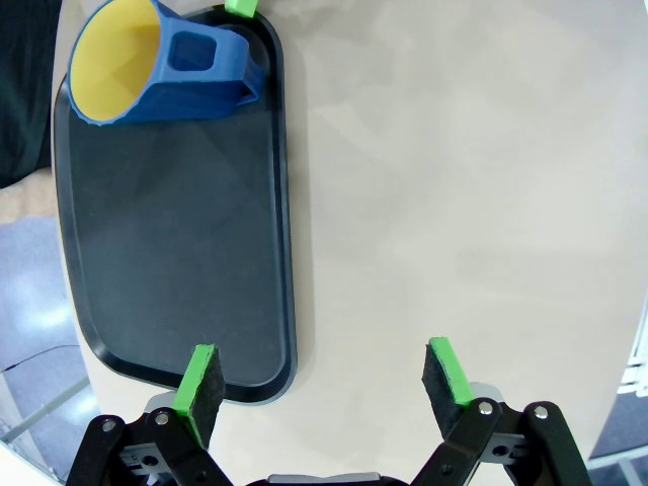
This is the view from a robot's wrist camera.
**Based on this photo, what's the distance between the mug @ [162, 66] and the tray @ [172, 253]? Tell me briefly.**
Straight line: 7.7in.

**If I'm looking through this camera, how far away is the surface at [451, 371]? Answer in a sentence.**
The surface at [451, 371] sits about 4.2in away.

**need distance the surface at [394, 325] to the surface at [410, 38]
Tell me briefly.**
Looks like 8.5in.

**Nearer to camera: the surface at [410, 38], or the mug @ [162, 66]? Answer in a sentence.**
The mug @ [162, 66] is in front.

